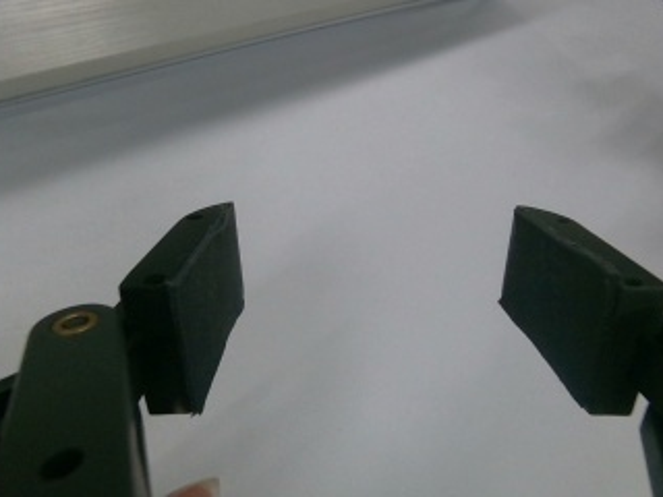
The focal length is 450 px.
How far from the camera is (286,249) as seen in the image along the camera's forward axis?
7.70 inches

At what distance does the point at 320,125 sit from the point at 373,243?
0.246 ft

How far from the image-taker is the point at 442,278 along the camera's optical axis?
20.9 centimetres

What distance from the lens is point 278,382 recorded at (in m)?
0.17

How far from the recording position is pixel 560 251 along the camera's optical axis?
8.9 centimetres

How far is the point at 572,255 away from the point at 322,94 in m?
0.20

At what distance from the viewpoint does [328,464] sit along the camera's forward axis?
0.15m

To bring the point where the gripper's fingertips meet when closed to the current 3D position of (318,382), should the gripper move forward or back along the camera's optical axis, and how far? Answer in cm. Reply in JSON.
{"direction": "forward", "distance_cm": 6.2}

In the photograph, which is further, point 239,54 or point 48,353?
point 239,54

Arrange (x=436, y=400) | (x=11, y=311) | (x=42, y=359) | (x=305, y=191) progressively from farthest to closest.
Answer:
(x=305, y=191)
(x=436, y=400)
(x=11, y=311)
(x=42, y=359)

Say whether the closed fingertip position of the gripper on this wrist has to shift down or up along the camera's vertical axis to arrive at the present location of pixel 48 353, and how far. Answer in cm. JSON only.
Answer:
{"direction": "down", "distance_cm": 1.9}

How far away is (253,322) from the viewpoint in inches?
6.90

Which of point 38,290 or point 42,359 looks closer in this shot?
point 42,359

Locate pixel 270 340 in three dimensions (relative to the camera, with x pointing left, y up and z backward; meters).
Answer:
(0.023, -0.035, -0.173)

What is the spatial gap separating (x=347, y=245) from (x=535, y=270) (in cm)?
11.4

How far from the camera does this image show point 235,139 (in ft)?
0.72

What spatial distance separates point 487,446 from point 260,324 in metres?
0.10

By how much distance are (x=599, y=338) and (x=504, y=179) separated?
7.66 inches

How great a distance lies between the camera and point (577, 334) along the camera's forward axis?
8.4 centimetres

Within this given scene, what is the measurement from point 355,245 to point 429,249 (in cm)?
3.8

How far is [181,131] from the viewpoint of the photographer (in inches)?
8.42

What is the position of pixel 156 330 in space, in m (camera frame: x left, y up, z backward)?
(0.028, -0.013, -0.072)

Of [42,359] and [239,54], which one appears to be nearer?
[42,359]

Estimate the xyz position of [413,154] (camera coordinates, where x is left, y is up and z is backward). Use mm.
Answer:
(-45, 52, -248)

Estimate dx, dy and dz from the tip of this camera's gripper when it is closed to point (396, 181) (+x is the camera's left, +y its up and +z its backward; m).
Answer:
(-0.026, 0.030, -0.126)

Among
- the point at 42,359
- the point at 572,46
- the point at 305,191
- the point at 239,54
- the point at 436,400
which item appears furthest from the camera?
the point at 572,46

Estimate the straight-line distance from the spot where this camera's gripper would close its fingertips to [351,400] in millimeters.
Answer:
87
